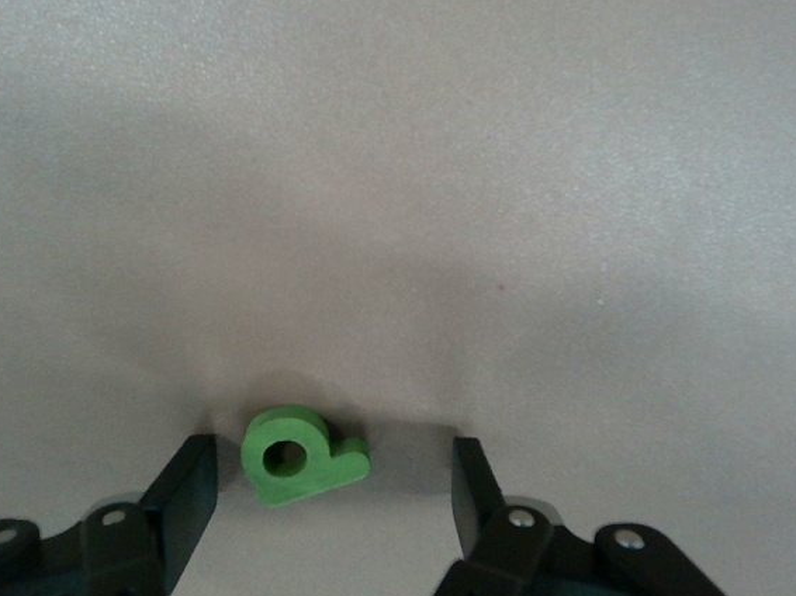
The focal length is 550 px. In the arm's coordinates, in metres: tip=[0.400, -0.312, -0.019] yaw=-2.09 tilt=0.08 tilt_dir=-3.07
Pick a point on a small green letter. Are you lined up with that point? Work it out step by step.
Small green letter: pixel (289, 457)
Spot straight below the gripper: (333, 479)
Gap right in the image ≈ -0.012 m
Gap up in the image ≈ 0.013 m
Image right, in the arm's axes = (cos(yaw), sin(yaw)) = (cos(-2.09), sin(-2.09)) = (-0.496, -0.868)
Image up, in the arm's axes = (-sin(yaw), cos(yaw)) = (0.868, -0.496)
Move = gap right × image right + gap up × image up = -0.012 × (-0.496, -0.868) + 0.013 × (0.868, -0.496) = (0.017, 0.004) m
Goal = tip + move = (0.400, -0.312) + (0.017, 0.004) = (0.417, -0.308) m
Length of the move = √(0.017² + 0.004²) = 0.017 m
Lined up (within 0.02 m)? 0.017 < 0.02, so yes
